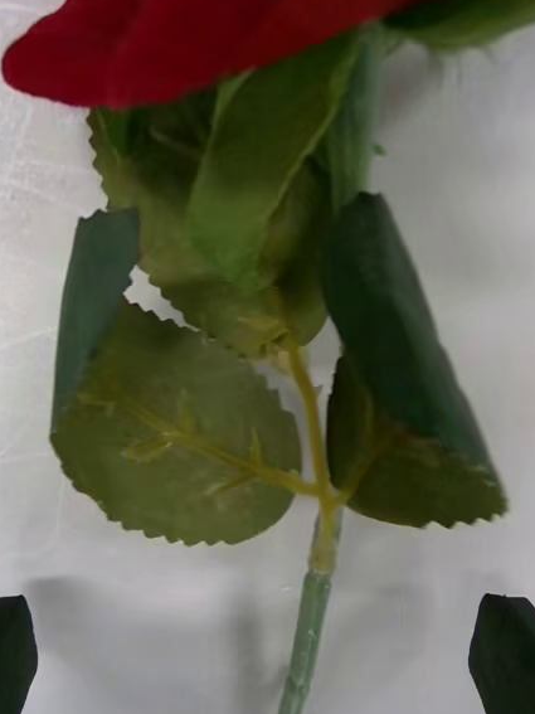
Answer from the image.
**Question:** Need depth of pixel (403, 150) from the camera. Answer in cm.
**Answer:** 9.3 cm

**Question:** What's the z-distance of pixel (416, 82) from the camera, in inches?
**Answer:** 3.5 in

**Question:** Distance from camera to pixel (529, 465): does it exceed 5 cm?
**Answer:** Yes

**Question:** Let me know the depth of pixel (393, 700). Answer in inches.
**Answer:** 4.8 in

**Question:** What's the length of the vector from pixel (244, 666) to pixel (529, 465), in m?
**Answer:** 0.082 m

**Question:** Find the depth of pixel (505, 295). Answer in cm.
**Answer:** 10.1 cm

